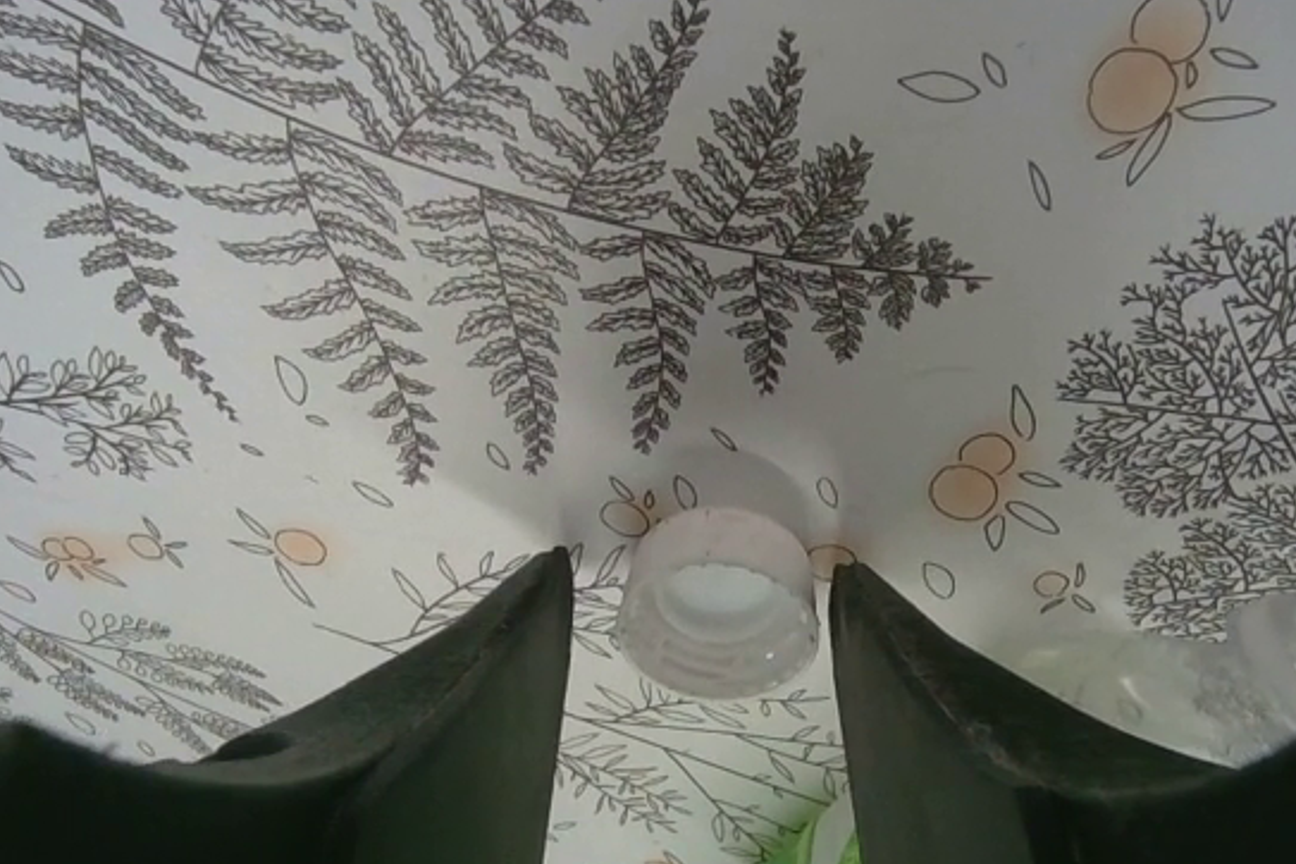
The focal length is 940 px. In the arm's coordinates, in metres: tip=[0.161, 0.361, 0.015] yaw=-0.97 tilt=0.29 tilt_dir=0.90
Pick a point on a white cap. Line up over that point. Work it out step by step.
White cap: pixel (714, 600)
Spot straight below the gripper: (700, 577)
Offset right in the image ≈ 0.003 m
Offset up in the image ≈ 0.001 m
Image right, in the arm's axes = (cos(yaw), sin(yaw)) = (cos(-0.97), sin(-0.97)) = (0.565, -0.825)
Image up, in the arm's axes = (-sin(yaw), cos(yaw)) = (0.825, 0.565)
Move = offset right × image right + offset up × image up = 0.003 × (0.565, -0.825) + 0.001 × (0.825, 0.565) = (0.003, -0.002) m
Goal = tip + move = (0.161, 0.361) + (0.003, -0.002) = (0.164, 0.359) m
Distance to move = √(0.003² + (-0.002)²) = 0.004 m
Already lined up (within 0.02 m)? 0.004 < 0.02, so yes
